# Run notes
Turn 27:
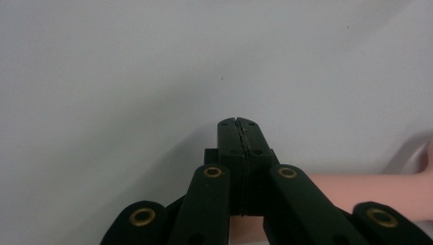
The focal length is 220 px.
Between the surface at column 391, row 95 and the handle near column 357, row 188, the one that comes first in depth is the handle near column 357, row 188.
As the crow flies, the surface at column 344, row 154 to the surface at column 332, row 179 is 4.1 centimetres.
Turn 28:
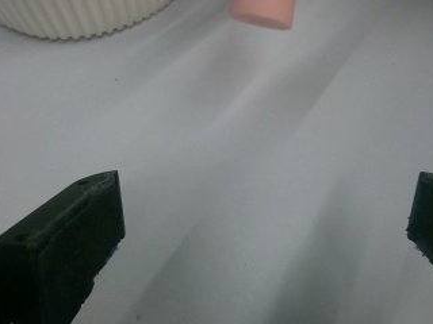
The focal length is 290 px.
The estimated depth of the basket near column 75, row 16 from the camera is 18.5 centimetres.
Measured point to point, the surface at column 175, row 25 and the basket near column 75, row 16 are 6.6 centimetres apart.
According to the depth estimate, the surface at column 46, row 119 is 16.5 centimetres from the camera.
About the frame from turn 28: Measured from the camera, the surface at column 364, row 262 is 12.2 centimetres away.
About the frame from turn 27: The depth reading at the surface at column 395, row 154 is 13.3 centimetres.
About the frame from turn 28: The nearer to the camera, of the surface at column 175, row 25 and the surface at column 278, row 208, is the surface at column 278, row 208.
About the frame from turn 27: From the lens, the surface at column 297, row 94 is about 14.5 centimetres away.
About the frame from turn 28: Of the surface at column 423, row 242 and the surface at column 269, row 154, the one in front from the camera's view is the surface at column 423, row 242.
